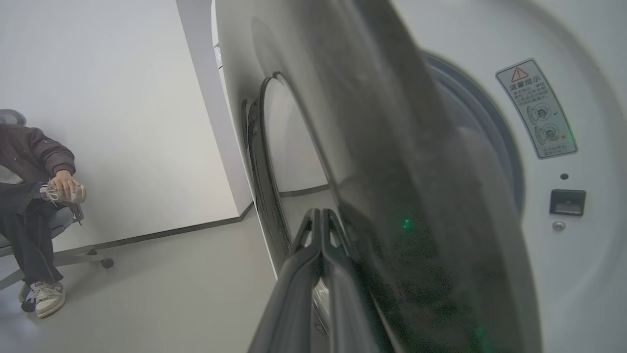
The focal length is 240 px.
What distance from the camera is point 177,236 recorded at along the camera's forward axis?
1.80m

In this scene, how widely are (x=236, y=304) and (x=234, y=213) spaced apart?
92.2 centimetres

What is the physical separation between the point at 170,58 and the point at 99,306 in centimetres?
136.5

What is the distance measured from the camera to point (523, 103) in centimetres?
18.0

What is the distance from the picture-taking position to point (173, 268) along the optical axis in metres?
1.28

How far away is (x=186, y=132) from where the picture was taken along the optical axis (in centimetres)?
149.8

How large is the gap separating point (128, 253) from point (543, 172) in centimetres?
212.5

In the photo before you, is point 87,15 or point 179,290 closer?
point 179,290

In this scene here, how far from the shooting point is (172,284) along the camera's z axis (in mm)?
1122

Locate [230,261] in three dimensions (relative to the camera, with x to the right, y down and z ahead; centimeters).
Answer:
(-42.5, 33.4, 122.6)

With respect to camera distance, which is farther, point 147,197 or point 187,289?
point 147,197

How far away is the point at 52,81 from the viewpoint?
52.07 inches

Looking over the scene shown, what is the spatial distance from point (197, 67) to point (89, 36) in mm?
611

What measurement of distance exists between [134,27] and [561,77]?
1861 millimetres

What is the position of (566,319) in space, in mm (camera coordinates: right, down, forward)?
(234, 113, 204)

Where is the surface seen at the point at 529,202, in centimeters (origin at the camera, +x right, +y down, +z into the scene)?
(18.5, 0.5, 19.7)

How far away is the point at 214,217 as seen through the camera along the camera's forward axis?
170.7 cm

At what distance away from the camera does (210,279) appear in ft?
3.60

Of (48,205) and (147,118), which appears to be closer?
(48,205)

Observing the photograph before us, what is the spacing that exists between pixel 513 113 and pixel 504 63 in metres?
0.04

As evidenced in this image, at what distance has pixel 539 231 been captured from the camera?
19.9cm
